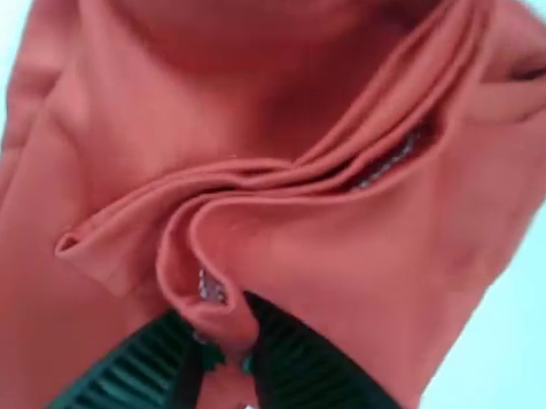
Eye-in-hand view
Between the spot at pixel (170, 364) and the spot at pixel (377, 214), what's the distance? Measure in m. Return JSON. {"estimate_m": 0.065}
farther from camera: the red shirt at (348, 126) or the spot at pixel (170, 364)? Return JSON. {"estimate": "red shirt at (348, 126)"}
How far off is the spot at pixel (69, 205) from whoever took this picture? Measure in m. Return JSON. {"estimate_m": 0.131}
Checking: how far is the spot at pixel (377, 214) from my camera right now? Measure in m. Return JSON. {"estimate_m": 0.135}
